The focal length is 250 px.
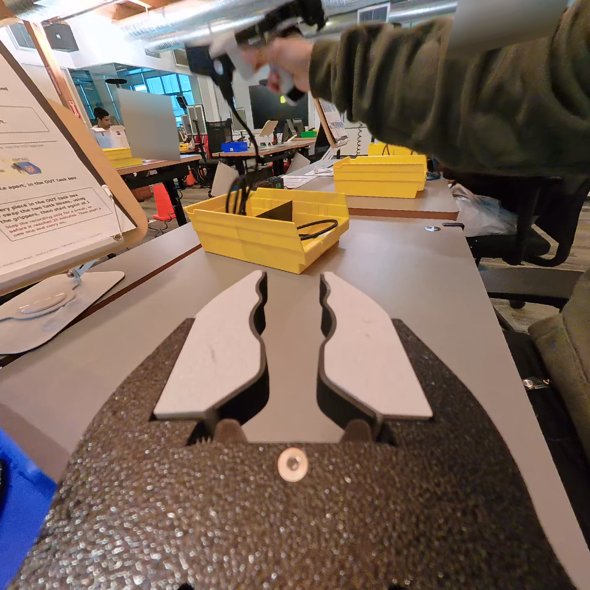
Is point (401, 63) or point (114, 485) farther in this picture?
point (401, 63)

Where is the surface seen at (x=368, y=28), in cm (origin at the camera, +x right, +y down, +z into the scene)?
(9.9, -36.2, 33.5)

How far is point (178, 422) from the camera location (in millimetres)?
61

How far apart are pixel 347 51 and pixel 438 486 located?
49.1 centimetres

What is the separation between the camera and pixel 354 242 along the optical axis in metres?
0.57

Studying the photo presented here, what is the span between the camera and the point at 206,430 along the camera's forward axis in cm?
6.3

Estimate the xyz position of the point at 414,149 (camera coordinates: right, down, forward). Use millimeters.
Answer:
(181, -221, 375)

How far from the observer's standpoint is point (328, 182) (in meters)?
1.11

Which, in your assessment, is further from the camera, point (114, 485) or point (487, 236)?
point (487, 236)

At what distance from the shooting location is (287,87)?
1.423ft

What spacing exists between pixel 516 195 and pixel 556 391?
35.94 inches

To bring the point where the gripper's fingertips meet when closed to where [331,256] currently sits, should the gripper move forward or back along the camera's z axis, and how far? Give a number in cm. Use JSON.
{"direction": "forward", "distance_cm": 37.5}

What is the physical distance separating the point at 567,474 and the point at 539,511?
7.3 cm

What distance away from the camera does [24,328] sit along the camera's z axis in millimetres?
373

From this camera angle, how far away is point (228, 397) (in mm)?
66

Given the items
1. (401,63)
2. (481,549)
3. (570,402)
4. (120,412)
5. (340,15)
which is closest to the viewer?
(481,549)

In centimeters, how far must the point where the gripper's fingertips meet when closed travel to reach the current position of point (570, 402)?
31.4

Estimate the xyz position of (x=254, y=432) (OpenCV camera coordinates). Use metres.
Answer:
(-0.037, 0.127, 0.228)

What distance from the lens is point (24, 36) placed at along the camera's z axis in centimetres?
456.0

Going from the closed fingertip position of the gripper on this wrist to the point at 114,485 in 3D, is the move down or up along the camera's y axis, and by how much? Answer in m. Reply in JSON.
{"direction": "down", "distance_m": 0.049}

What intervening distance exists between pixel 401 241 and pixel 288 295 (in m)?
0.31

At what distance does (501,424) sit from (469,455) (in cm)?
23.3

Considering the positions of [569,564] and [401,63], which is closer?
[569,564]

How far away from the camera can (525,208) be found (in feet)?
2.76

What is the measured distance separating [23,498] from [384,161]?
112.9 centimetres

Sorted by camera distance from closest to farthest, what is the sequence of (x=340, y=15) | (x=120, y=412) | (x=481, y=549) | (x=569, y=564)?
(x=481, y=549), (x=120, y=412), (x=569, y=564), (x=340, y=15)

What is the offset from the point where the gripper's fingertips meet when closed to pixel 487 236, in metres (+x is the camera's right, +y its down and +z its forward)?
(0.786, -0.229, 0.868)
